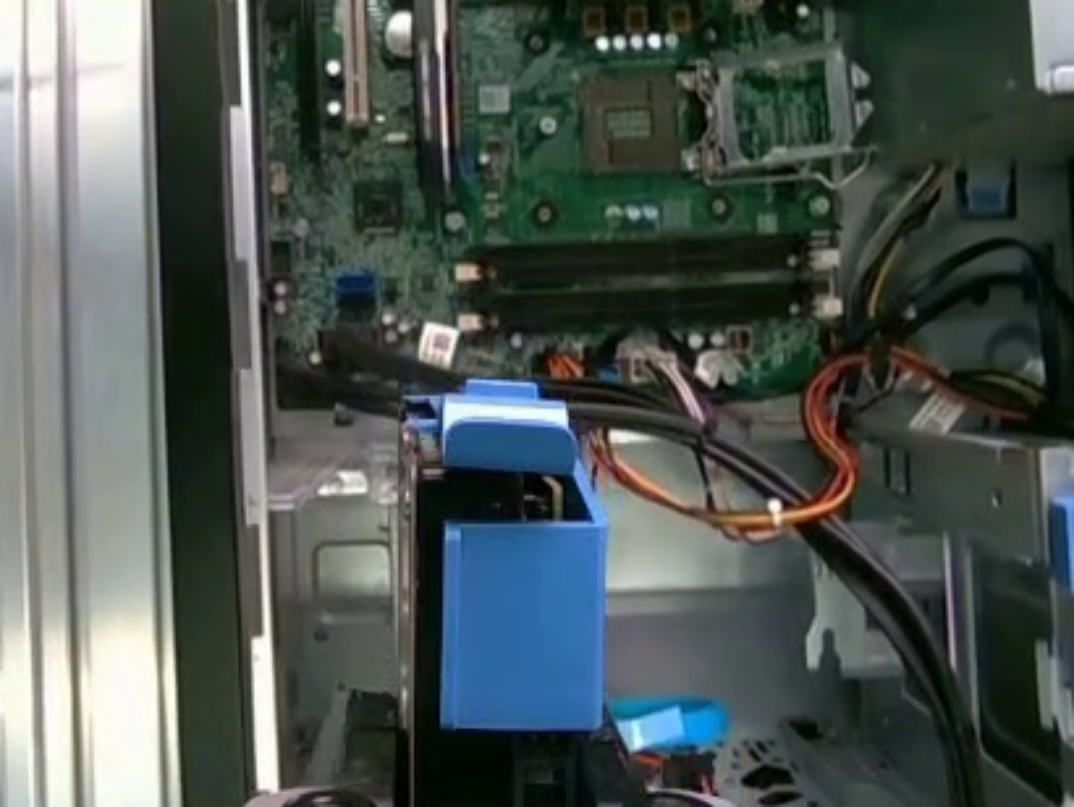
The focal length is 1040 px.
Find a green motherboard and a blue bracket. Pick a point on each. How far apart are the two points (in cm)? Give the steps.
Green motherboard: at (637, 90), depth ≈ 44.5 cm
Blue bracket: at (519, 577), depth ≈ 12.1 cm
Difference in the image plane ≈ 15.4 cm
Depth difference = 44.5 - 12.1 = 32.4 cm
Total distance = sqrt(difference in the image plane^2 + depth difference^2) = sqrt(15.4^2 + 32.4^2) = 35.9 cm
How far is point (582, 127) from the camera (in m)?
0.445
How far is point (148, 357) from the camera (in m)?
0.463
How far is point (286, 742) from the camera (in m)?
0.433
